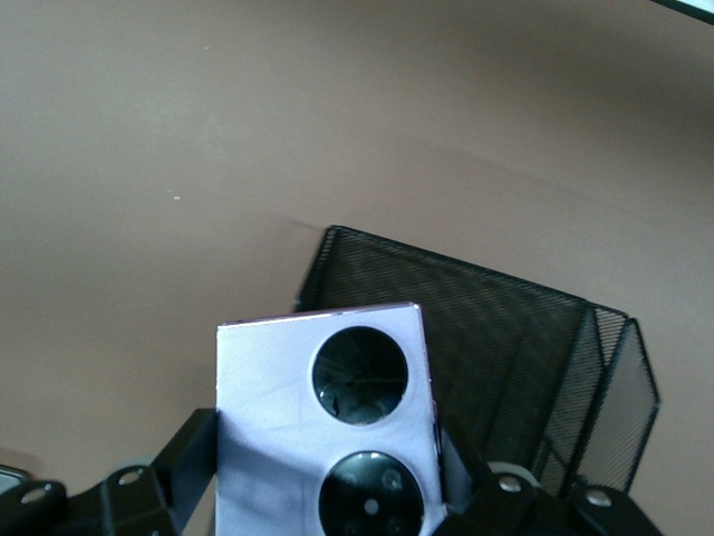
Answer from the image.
**What's the range from the camera to the spot at pixel (421, 130)? Report lengths in m.**
0.381 m

**what's the real distance the spot at pixel (211, 77) to the spot at pixel (521, 322)
Report lengths in m.**
0.353 m

**Need depth of the spot at pixel (607, 265) from the camera. Report lengths in m.**
0.393 m

**Estimate the real-world distance between the spot at pixel (389, 162) and the spot at pixel (125, 94). Report lengths in m.**
0.241 m

**So is the spot at pixel (125, 94) further from the camera than 0.63 m, would you say? Return a boolean.**
false

**How far back from the lens is the spot at pixel (146, 223)? Report lengths in m.**
0.389 m

**Calculate the distance from the spot at pixel (421, 130) to the spot at pixel (146, 223). Report lengths in m.**
0.260 m

